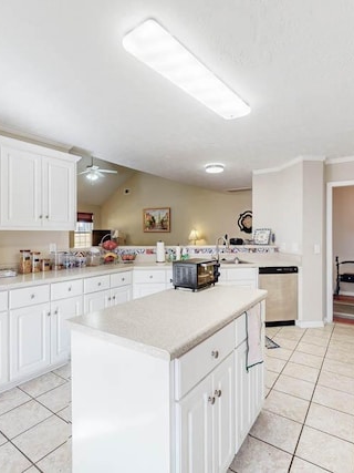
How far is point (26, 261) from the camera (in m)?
2.996
